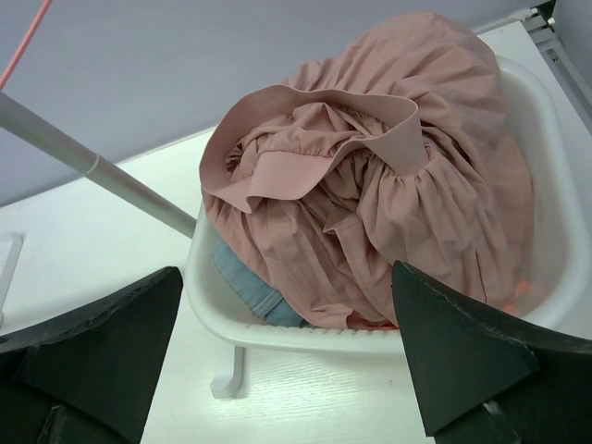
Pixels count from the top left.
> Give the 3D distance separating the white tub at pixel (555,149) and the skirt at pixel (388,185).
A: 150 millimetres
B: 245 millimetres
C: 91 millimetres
A
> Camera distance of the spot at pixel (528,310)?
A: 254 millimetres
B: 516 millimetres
A
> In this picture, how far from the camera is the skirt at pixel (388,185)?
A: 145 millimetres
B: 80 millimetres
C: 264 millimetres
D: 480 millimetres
C
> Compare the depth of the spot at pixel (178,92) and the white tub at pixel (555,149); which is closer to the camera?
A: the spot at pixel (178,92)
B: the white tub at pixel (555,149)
B
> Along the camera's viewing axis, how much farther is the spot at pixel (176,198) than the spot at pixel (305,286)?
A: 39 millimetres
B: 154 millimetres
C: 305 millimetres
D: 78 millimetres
C
